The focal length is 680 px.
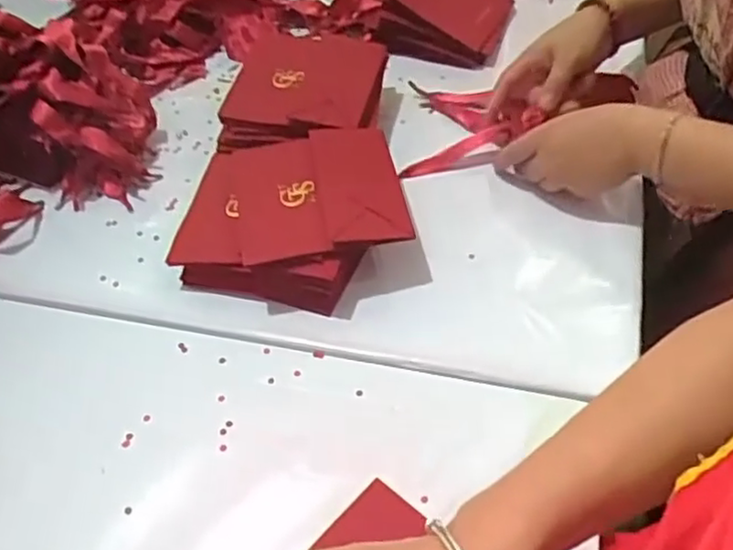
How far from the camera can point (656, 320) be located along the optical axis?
2.052 feet

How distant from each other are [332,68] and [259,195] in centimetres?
17.1

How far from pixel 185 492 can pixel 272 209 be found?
23.7 centimetres

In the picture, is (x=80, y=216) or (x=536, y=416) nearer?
(x=536, y=416)

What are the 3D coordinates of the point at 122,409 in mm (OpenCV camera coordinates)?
(-189, 104, 526)

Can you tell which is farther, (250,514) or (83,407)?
(83,407)

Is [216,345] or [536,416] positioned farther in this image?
[216,345]

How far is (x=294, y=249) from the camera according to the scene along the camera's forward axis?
53.8cm

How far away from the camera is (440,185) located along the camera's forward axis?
26.04 inches

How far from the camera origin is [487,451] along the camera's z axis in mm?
476

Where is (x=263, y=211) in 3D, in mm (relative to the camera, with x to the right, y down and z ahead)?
(-88, -54, 580)

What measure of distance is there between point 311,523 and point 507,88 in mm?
448

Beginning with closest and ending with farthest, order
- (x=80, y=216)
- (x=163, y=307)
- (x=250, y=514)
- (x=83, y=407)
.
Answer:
1. (x=250, y=514)
2. (x=83, y=407)
3. (x=163, y=307)
4. (x=80, y=216)

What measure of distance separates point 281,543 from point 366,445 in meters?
0.088

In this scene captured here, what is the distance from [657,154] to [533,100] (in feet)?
0.552

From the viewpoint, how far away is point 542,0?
2.932ft

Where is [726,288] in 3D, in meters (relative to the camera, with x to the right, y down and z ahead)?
(0.318, 0.012, 0.602)

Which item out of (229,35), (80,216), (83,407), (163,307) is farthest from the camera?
(229,35)

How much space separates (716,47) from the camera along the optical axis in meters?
0.568

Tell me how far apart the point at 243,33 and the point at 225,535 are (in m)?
0.605

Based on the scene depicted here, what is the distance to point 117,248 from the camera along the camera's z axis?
63.1 cm

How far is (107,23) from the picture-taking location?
842 millimetres

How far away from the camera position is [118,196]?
676mm
